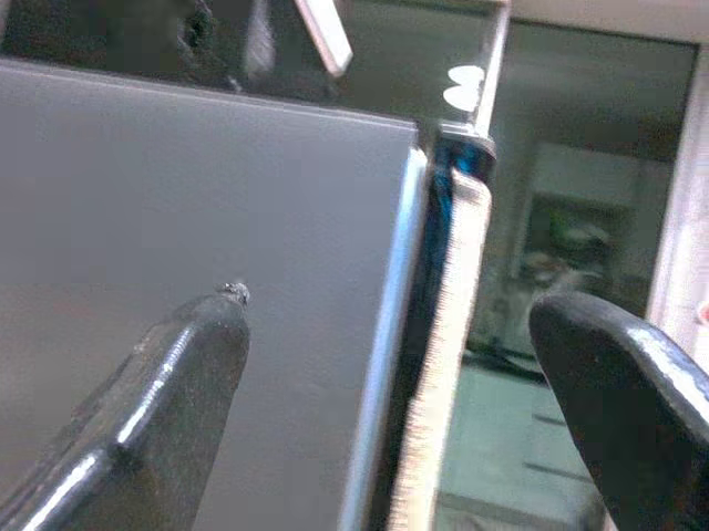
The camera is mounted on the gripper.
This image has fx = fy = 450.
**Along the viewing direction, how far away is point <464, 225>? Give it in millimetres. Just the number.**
210

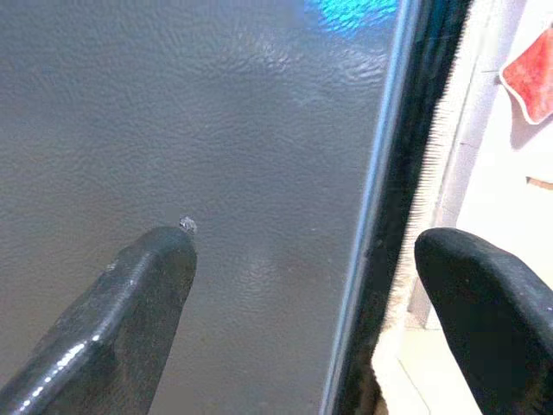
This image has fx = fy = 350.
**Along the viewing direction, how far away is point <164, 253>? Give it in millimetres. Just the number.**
79

